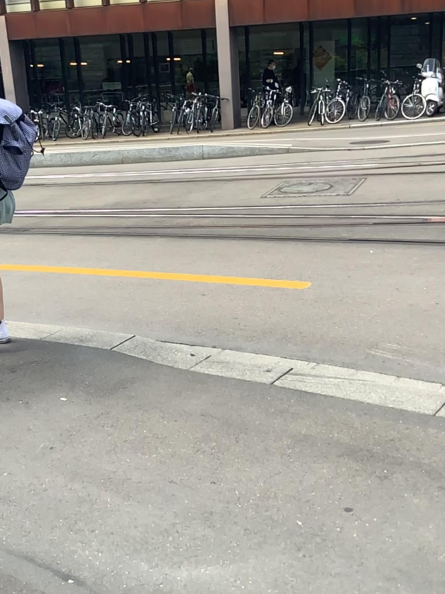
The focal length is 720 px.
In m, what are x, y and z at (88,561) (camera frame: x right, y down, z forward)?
(-0.40, 0.80, 2.23)

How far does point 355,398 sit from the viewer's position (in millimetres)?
3202

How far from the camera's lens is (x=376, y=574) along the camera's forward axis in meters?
2.07

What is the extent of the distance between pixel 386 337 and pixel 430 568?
196cm

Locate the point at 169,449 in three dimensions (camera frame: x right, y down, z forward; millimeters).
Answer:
(-205, 595, 2844)

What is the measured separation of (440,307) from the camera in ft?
14.0

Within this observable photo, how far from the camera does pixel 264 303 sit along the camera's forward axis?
4.66 meters

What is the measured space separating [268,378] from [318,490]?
1.02 metres

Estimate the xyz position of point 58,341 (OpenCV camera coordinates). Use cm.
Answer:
(-93, 25, 412)

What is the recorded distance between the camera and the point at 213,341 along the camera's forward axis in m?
4.06

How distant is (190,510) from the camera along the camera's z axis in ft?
8.03

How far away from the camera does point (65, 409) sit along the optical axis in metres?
3.25

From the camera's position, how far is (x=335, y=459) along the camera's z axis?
2691 mm

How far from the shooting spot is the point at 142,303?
16.1 feet
